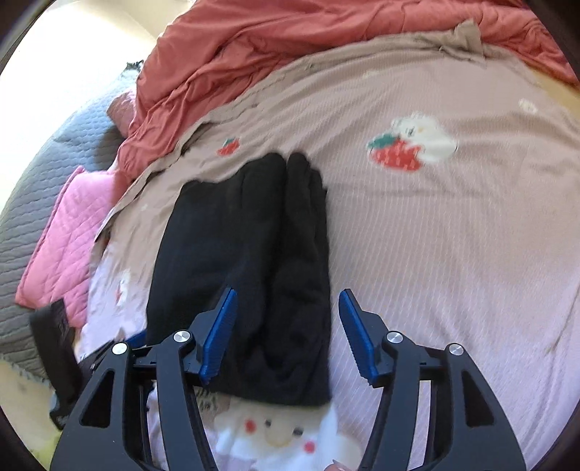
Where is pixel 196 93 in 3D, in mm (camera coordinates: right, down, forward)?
(-234, -370, 443)

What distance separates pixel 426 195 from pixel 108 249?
0.767 m

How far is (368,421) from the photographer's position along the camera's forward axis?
0.105m

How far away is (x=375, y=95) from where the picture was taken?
24.8 centimetres

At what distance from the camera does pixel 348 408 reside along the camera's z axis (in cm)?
11.7

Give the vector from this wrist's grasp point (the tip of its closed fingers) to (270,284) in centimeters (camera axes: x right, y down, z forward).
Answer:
(-1.4, -0.4, 2.5)

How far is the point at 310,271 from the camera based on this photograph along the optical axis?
0.497ft

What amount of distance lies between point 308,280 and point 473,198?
0.504 feet

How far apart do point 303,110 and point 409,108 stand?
0.166m

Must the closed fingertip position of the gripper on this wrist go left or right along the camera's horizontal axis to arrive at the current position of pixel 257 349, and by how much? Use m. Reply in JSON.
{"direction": "left", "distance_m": 0.022}

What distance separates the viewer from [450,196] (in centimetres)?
14.7

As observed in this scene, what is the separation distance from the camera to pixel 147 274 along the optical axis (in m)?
0.339

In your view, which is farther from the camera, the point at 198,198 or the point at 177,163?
the point at 177,163

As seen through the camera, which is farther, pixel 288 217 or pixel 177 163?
pixel 177 163

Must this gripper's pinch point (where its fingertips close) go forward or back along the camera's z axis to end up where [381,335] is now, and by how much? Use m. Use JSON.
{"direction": "back", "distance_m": 0.053}

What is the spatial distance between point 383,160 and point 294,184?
3.73 inches

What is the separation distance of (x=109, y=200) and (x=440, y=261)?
964 millimetres

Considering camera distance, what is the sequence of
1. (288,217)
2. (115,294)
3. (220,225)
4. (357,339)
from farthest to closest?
(115,294)
(220,225)
(288,217)
(357,339)

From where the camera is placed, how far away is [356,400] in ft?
0.387

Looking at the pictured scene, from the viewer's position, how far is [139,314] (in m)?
0.301

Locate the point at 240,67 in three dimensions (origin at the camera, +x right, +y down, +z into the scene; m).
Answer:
(-0.113, -0.410, 0.406)

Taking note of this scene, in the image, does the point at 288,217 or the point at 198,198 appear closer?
the point at 288,217

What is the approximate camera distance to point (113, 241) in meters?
0.525

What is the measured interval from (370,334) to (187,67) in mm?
650

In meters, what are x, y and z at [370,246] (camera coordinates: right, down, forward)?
(0.066, 0.007, 0.168)

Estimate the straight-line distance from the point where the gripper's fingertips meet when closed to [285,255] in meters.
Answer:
0.041

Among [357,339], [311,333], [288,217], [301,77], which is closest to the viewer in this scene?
[357,339]
